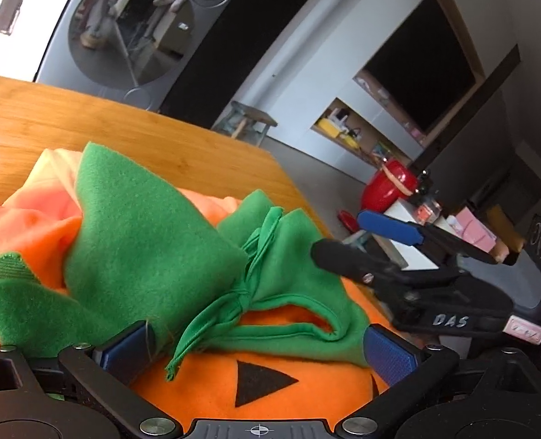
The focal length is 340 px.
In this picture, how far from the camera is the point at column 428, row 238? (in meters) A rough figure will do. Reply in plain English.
The estimated depth of the point at column 428, row 238 from the camera is 0.26 meters.
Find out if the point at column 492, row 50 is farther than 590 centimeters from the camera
no
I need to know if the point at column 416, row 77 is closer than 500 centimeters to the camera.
yes
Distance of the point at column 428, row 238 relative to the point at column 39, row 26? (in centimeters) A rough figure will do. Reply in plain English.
The estimated distance from the point at column 428, row 238 to the point at column 39, row 26 is 149 centimeters.
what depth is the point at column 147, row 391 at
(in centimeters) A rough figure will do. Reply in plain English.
The point at column 147, row 391 appears at a camera distance of 15 centimeters.
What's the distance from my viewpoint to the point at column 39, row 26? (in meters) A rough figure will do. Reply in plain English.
From where the picture was taken, the point at column 39, row 26 is about 0.98 meters away.
